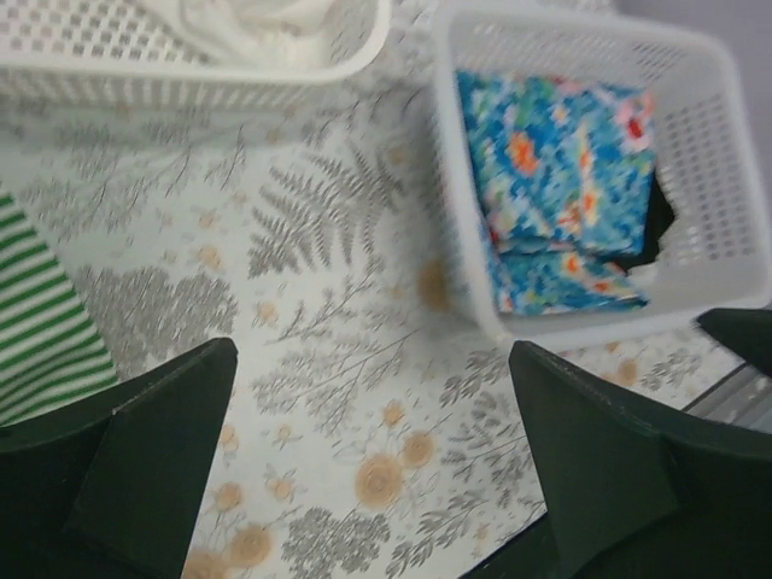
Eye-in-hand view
distance gripper fingertips→the striped fabric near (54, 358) in centimeters? Reply in plain English.

Straight-line range from the fingertips to the striped fabric: 21.5 cm.

Left of the end effector or right of it, where's the blue floral cloth near (561, 150)? Use a full sentence.

Horizontally, the blue floral cloth near (561, 150) is offset from the gripper to the right.

How far forward must the end effector still travel before its fingertips draw level with the blue floral cloth near (561, 150) in centimeters? Use a full sentence.

The gripper's remaining advance to be level with the blue floral cloth near (561, 150) is 27.8 cm.

